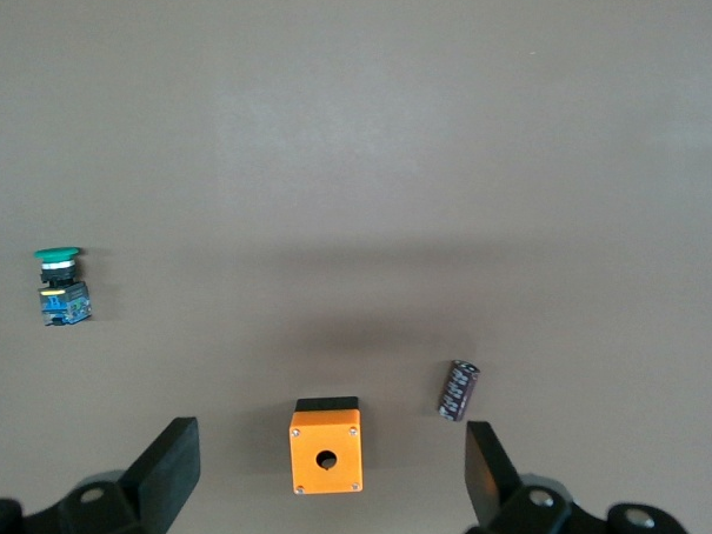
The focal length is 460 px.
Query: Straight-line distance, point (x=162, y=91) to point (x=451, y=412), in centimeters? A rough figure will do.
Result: Roughly 46 cm.
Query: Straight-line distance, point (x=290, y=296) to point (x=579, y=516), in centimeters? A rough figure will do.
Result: Roughly 42 cm.
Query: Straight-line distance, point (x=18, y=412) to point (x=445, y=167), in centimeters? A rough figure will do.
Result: Roughly 55 cm.
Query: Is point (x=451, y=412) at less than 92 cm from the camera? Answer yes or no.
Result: Yes.
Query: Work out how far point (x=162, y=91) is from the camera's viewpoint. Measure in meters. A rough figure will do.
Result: Roughly 0.46 m.
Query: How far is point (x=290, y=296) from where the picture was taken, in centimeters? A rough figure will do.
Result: Roughly 50 cm.
